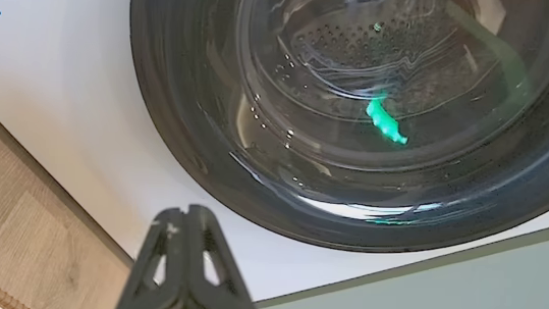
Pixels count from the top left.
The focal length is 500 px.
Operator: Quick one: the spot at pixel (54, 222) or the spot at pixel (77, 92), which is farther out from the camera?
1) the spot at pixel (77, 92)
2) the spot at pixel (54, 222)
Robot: 2
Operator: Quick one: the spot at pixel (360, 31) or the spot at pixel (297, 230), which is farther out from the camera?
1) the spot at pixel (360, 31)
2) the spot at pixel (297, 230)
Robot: 2
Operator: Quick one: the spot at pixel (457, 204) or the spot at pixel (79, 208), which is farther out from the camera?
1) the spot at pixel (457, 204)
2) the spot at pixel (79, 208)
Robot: 2
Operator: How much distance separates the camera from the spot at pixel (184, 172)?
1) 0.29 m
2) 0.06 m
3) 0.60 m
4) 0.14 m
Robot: 3
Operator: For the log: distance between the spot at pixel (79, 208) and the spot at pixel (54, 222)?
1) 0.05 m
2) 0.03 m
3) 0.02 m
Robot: 1
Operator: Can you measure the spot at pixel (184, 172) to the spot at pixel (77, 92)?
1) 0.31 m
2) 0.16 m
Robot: 2
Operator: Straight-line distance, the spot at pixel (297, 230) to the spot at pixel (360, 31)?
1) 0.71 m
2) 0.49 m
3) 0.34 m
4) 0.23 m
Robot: 4
